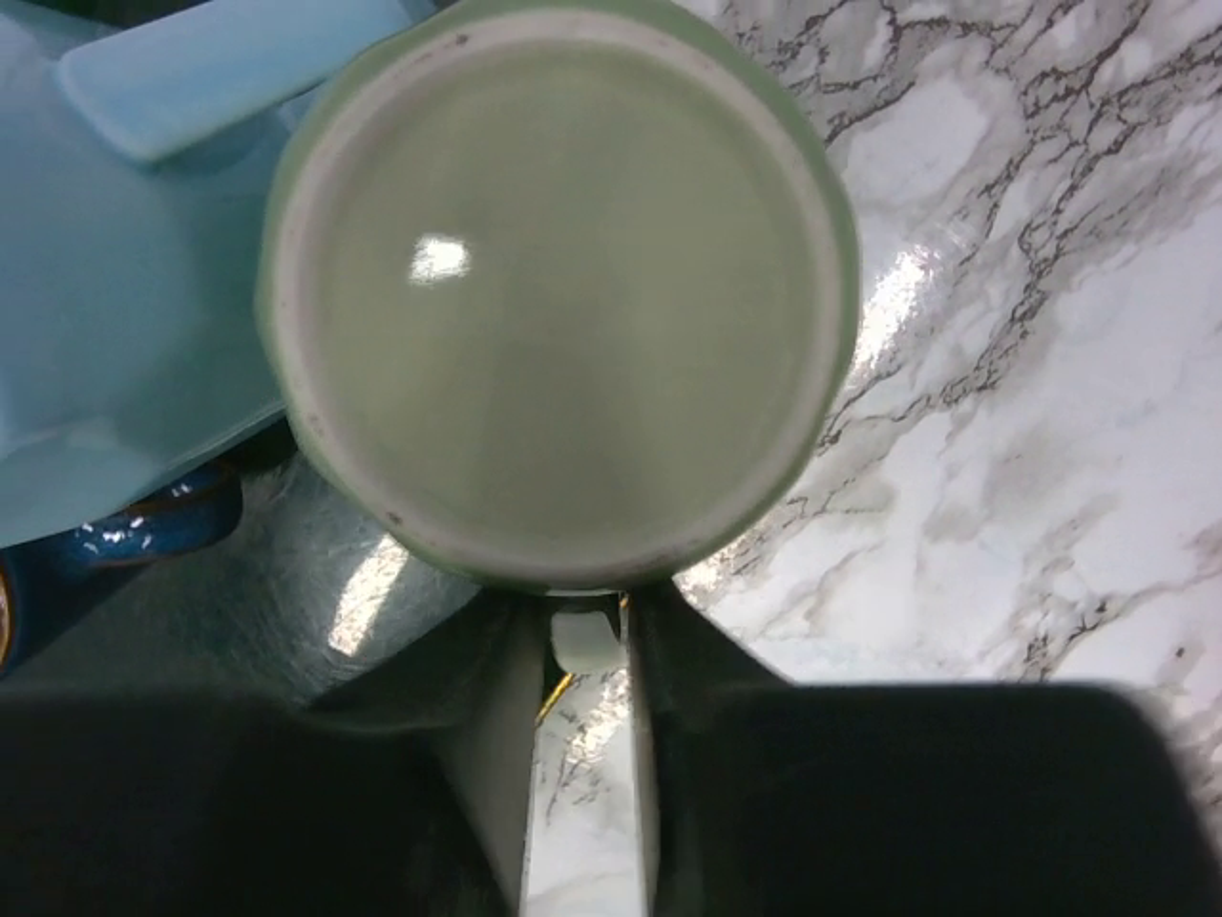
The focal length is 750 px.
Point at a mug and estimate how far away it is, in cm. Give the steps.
Location: (556, 287)
Edge pixels: (258, 296), (858, 296)
Apparent span = 858 - 258 = 600 px
Real span ≈ 8.4 cm
Distance from the camera = focal length · real span / apparent span = 750 · 8.4 / 600 = 10.5 cm
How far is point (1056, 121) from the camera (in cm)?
17.4
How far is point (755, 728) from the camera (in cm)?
4.0
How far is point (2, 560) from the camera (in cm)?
14.0
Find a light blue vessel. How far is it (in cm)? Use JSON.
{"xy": [115, 287], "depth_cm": 9.4}
